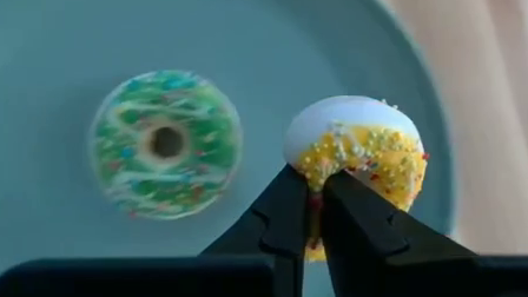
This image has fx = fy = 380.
If the frame were rotated by one half-turn, where would the yellow mini donut located at x=351, y=133 sit relative to the green mini donut located at x=166, y=127, left or right?

Left.

If every pixel's x is replaced by image width minus x, does the yellow mini donut located at x=351, y=133 then sit to the right or left of the green mini donut located at x=166, y=127?

Left.

